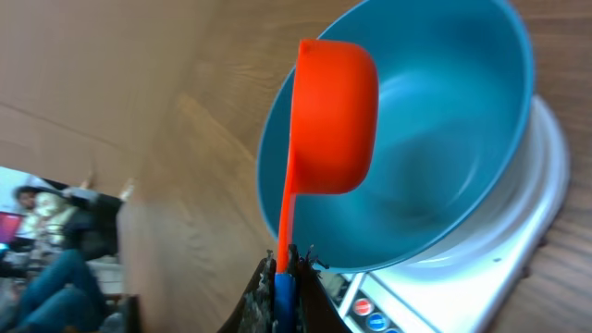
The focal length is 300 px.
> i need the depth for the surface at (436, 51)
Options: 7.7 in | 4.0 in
7.7 in
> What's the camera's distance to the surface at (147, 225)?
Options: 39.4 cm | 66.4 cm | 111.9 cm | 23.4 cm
66.4 cm
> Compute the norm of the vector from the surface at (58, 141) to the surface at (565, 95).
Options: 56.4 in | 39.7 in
39.7 in
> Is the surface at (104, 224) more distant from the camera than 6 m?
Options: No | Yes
No
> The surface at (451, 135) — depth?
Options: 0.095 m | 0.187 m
0.187 m
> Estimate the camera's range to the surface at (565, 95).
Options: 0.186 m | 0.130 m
0.186 m
